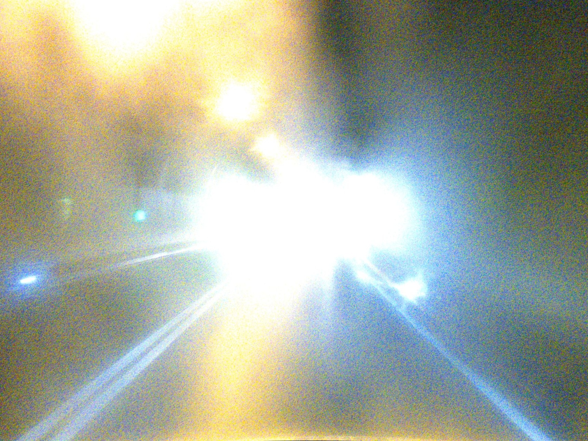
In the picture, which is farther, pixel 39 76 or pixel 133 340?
pixel 39 76

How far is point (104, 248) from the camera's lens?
790 inches

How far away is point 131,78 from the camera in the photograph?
51.8 ft

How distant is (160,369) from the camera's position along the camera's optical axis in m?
6.28

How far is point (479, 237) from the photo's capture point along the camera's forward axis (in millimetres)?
11678

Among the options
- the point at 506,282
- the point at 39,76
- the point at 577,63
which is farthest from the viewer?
the point at 39,76

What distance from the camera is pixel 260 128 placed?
77.5ft

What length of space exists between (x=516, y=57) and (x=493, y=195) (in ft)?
9.30

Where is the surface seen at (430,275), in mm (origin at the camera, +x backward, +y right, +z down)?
(-14235, 3300, 1254)

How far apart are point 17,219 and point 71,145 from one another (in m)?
3.35

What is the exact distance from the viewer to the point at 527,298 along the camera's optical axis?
878 cm

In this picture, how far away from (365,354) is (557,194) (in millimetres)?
3626

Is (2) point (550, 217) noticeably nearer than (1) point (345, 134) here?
Yes

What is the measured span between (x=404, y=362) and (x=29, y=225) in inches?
464

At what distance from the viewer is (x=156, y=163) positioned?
26.1 m

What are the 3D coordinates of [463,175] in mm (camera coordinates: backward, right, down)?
(-13159, 3781, -957)

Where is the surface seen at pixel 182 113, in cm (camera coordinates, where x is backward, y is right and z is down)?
(-2097, -393, -359)

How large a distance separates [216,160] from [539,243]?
29185 mm

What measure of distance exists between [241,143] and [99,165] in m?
10.5

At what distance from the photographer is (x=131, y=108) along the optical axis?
1912 cm

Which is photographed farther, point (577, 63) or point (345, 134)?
point (345, 134)

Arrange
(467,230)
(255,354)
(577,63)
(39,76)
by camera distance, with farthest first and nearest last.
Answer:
1. (39,76)
2. (467,230)
3. (577,63)
4. (255,354)

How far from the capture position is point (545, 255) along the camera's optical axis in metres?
8.39
